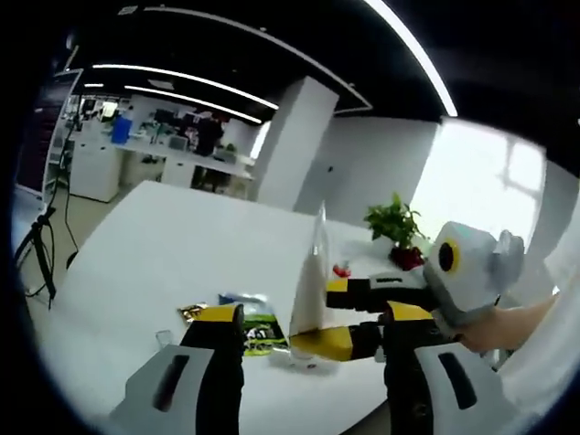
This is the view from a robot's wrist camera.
Of the potted plant @ (394, 222) and the green sachet @ (257, 332), the more remote from the camera is the potted plant.
From the camera's viewpoint, the farther of the white table @ (170, 254) and the surface at (198, 104) is the surface at (198, 104).
The estimated distance from the green sachet @ (257, 332) to the white table @ (170, 254) is 294 mm.
Of the surface at (407, 245) and the surface at (334, 73), the shallower in depth is the surface at (407, 245).
The estimated distance from the surface at (166, 178) to the potted plant @ (394, 222) is 2343 mm.
The estimated depth of the surface at (217, 151) from the camera is 3412 mm.
Along the camera's viewing axis, the surface at (266, 276) is 505 mm out.
